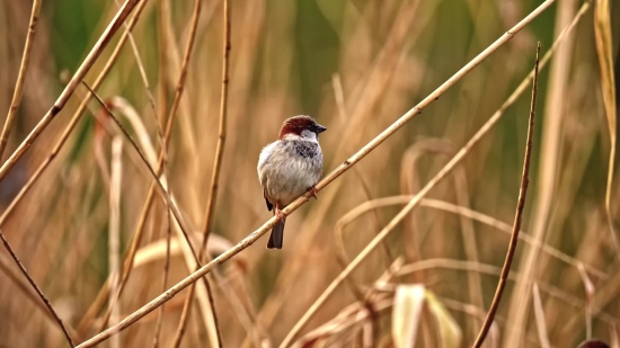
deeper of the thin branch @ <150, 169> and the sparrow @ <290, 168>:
sparrow
